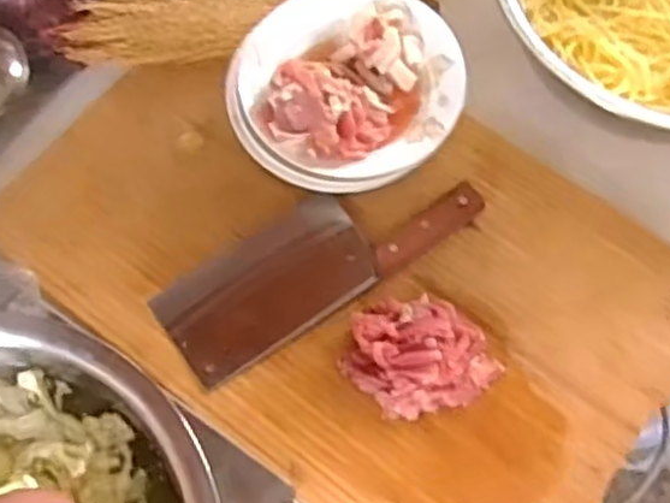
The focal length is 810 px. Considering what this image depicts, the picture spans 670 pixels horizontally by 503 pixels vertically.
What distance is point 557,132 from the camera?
2.807ft

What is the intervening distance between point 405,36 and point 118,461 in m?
0.46

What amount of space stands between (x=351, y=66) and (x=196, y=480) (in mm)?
424

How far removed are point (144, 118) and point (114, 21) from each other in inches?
3.86

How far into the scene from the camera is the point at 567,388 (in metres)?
0.68

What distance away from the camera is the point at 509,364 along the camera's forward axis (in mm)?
697

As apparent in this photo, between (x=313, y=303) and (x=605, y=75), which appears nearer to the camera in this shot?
(x=313, y=303)

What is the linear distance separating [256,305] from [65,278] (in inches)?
6.85

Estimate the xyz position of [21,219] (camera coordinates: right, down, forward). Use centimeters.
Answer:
(-28.5, -2.9, 73.7)

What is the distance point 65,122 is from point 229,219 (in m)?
0.20

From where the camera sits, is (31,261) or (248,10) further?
(248,10)

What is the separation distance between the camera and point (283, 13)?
2.541 ft

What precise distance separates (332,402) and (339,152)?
21.5 centimetres

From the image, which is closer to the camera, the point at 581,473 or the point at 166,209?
the point at 581,473

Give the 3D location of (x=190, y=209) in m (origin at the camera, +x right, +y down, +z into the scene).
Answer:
(-0.133, -0.038, 0.750)

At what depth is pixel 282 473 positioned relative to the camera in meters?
0.65

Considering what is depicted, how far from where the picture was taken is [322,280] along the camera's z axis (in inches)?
28.05

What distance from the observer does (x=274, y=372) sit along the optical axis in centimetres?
69.2

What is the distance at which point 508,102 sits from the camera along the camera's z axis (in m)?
0.88

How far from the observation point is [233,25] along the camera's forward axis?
79.9 centimetres

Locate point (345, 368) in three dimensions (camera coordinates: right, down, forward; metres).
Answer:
(0.009, 0.100, 0.691)
